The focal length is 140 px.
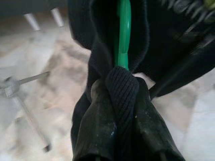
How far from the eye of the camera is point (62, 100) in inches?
29.51

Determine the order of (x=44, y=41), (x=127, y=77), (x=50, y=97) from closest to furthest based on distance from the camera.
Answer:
(x=127, y=77)
(x=50, y=97)
(x=44, y=41)

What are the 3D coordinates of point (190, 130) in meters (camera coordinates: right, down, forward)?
(0.419, 0.249, 0.678)

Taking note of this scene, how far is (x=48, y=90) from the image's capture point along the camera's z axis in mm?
775

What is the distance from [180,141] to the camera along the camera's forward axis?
65.8 centimetres

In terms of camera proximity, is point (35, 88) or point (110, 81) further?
point (35, 88)

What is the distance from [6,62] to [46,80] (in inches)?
12.79

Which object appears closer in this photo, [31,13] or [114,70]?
[114,70]

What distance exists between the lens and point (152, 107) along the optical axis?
6.0cm

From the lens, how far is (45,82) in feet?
2.620

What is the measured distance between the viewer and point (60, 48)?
2.931ft

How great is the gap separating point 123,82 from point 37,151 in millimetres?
753

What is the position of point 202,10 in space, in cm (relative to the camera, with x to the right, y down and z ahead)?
(18.2, -13.7, 25.5)

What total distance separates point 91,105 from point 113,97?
0.037ft

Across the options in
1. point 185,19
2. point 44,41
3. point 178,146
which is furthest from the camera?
point 44,41

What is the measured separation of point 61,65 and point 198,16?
742 millimetres

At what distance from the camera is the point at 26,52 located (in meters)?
0.887

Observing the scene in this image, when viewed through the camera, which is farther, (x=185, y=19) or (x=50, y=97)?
(x=50, y=97)

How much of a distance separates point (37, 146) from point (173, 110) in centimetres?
72.2

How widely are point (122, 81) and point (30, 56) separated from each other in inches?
38.40

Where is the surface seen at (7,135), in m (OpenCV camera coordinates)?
(-0.513, 0.277, 0.684)

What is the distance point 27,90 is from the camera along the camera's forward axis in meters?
0.785

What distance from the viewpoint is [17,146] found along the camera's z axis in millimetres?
658
